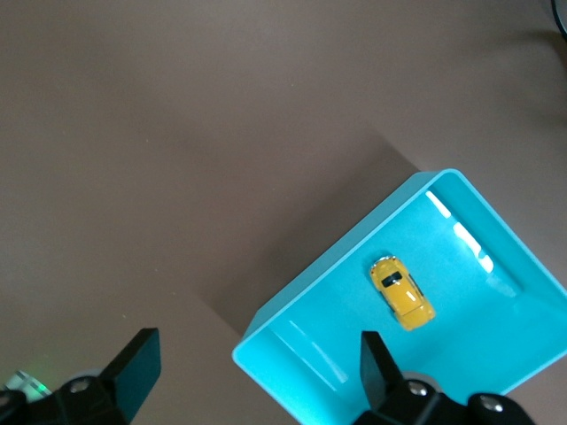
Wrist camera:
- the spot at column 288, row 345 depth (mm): 498
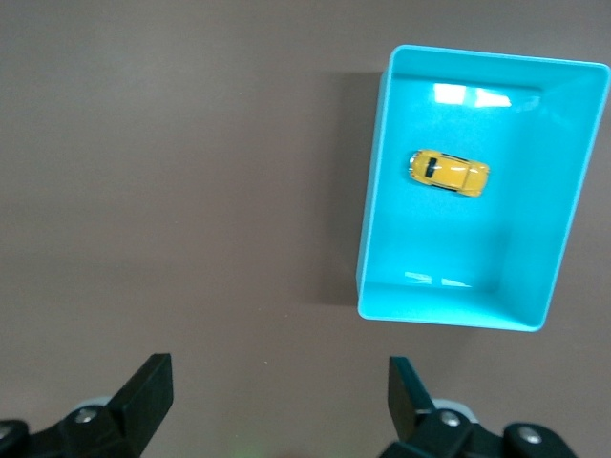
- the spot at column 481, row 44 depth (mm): 481
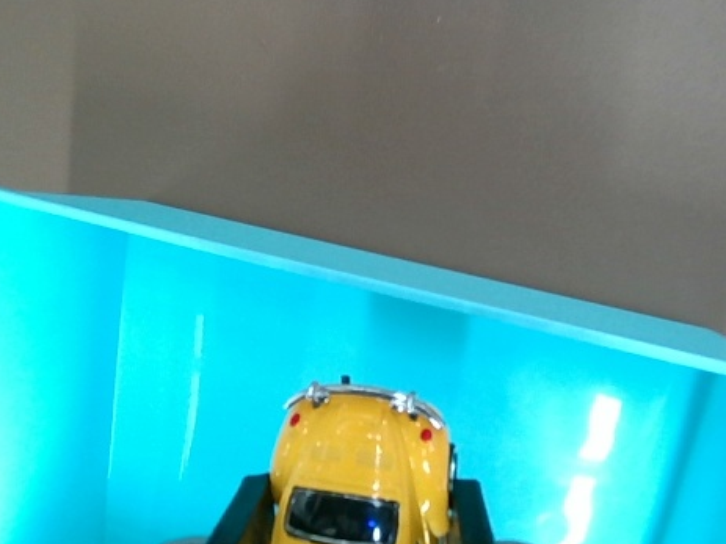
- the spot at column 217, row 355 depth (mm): 330
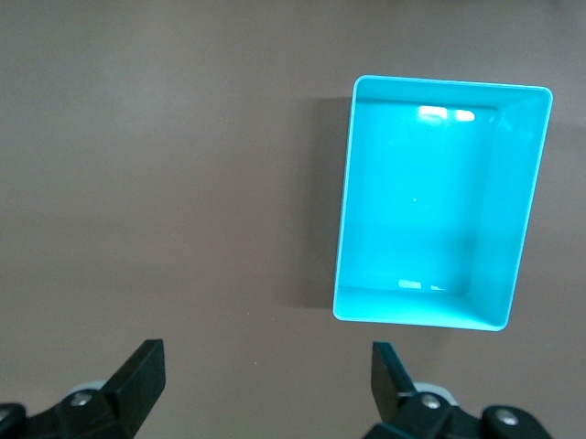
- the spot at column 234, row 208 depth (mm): 565
